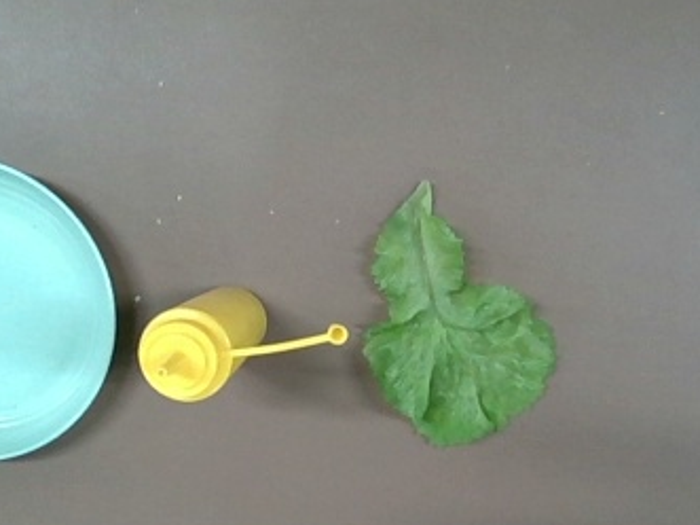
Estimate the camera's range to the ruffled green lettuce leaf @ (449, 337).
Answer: roughly 529 millimetres
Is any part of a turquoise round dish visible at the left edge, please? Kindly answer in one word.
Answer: Yes
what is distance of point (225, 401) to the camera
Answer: roughly 549 millimetres
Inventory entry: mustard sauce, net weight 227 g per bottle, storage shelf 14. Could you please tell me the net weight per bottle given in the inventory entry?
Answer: The net weight per bottle is 227 g.
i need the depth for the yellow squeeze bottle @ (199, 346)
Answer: roughly 394 millimetres
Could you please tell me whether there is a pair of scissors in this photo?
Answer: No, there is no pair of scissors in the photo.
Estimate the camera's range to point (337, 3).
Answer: roughly 531 millimetres
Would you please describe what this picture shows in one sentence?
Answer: A yellow squeeze bottle with an attached cap stands on a plain grayish-brown surface between a partly visible turquoise round dish and a green leaf with ruffled edges.
